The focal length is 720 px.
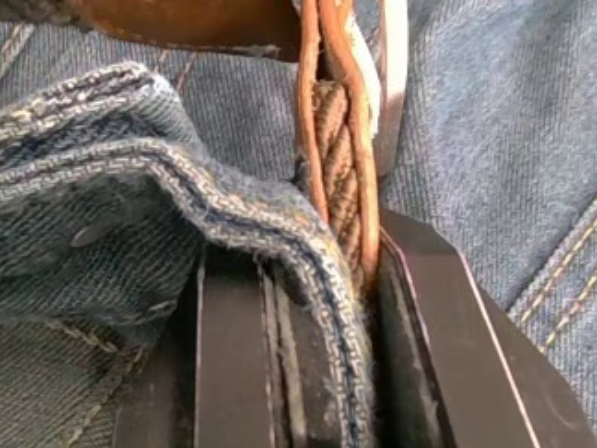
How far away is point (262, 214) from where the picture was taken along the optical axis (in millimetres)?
71

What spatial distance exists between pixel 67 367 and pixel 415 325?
0.183 feet

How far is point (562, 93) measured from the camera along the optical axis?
0.13m

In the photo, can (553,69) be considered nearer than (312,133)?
No

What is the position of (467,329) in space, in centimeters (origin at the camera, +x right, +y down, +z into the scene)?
(1.5, 0.9, 6.6)

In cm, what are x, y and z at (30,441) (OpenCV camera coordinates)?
(-3.8, 3.0, 10.0)

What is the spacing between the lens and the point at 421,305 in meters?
0.07

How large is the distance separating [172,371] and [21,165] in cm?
2.9

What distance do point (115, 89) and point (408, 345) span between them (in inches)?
1.70

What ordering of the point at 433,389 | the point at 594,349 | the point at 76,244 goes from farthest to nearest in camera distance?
the point at 594,349
the point at 76,244
the point at 433,389

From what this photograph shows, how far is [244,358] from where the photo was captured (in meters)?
0.06

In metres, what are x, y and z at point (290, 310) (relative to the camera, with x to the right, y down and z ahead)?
(-0.001, 0.008, 0.069)

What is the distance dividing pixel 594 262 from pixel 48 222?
79 millimetres

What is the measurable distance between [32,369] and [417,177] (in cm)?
6.4

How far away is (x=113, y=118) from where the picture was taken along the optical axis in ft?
0.26

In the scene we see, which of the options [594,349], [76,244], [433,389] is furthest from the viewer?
[594,349]

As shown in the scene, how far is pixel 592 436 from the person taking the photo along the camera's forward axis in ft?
0.20

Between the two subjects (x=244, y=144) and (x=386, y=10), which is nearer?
(x=386, y=10)

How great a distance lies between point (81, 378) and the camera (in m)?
0.10

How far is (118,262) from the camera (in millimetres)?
87

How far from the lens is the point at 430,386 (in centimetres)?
6.2

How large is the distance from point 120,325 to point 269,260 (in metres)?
0.04

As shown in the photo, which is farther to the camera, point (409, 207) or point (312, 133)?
point (409, 207)
